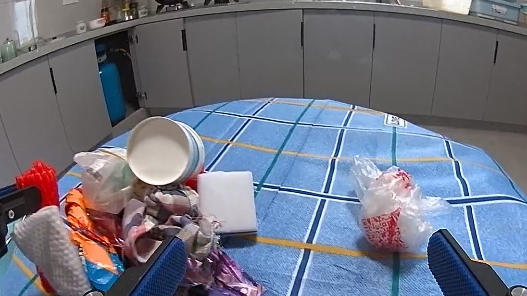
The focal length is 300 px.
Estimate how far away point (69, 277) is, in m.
0.124
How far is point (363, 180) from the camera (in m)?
0.285
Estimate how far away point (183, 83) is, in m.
1.980
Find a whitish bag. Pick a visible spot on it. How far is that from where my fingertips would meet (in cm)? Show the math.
Where the fingertips would meet: pixel (306, 233), depth: about 12.9 cm
Whitish bag: pixel (394, 208), depth: about 21.4 cm
Forward = object depth - fingertip depth = 21.4 - 12.9 = 8.5 cm
Right of the fingertips: about 6.7 cm
Down from the fingertips: about 0.6 cm
Straight-line distance = sqrt(forward^2 + right^2 + down^2) = sqrt(8.5^2 + 6.7^2 + 0.6^2) = 10.8 cm
